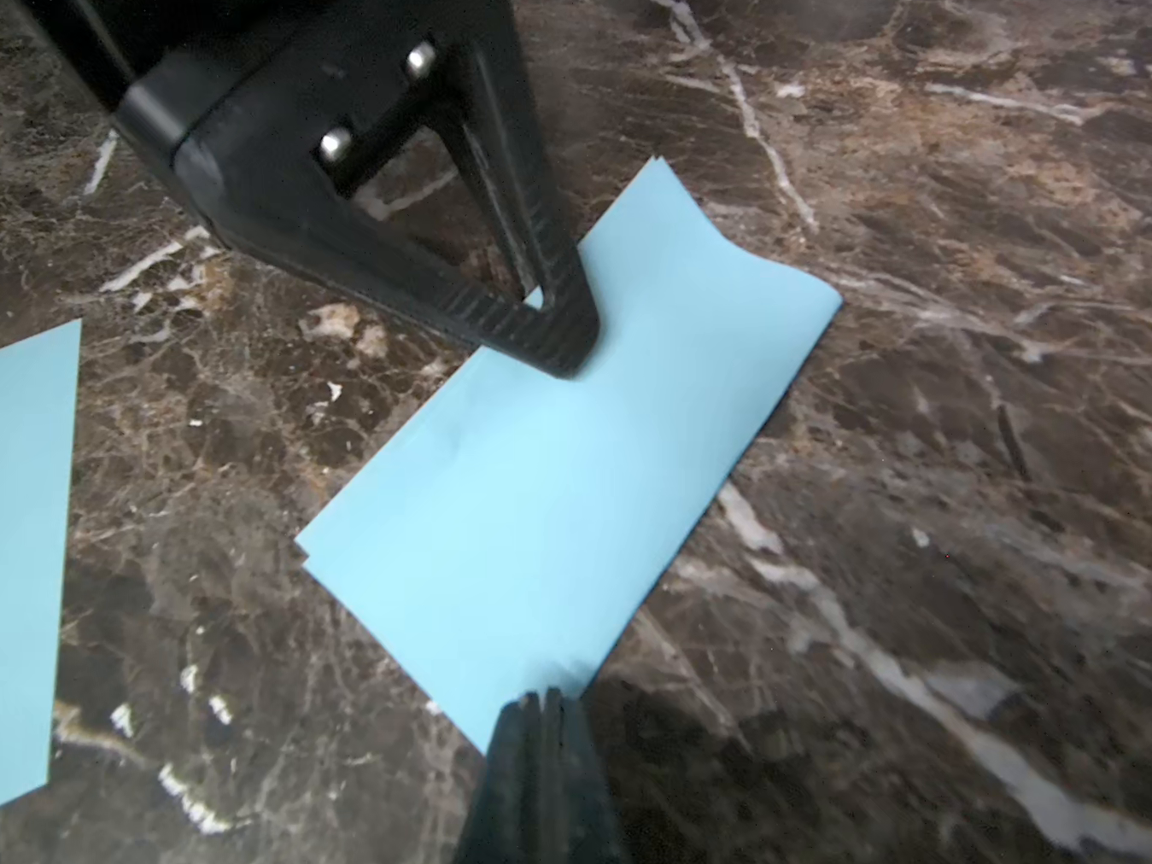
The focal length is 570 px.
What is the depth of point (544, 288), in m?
0.122
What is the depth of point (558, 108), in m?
0.199
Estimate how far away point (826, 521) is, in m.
0.115
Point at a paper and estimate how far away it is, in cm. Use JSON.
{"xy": [493, 545], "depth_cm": 11.9}
